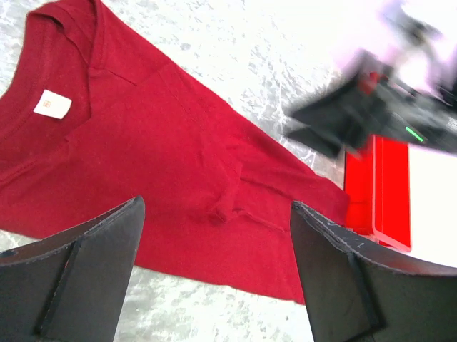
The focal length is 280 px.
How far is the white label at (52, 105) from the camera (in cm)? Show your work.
Physical size ≈ 2.5 cm
Edges: (48, 116), (57, 94)
Apparent size = √((57 − 48)² + (116 − 94)²) = 24 px
Distance = focal length × physical size / apparent size = 280 × 2.5 / 24 = 29.2 cm
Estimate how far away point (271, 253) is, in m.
0.48
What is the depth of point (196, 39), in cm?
42.1
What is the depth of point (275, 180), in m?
0.51
